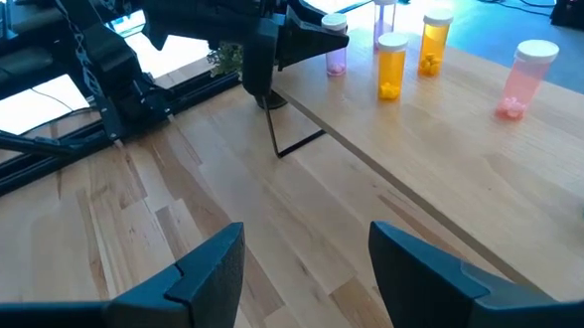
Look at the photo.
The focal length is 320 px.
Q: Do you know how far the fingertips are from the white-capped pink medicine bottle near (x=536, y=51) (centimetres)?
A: 25 centimetres
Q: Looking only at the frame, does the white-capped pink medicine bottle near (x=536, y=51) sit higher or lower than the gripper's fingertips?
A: higher
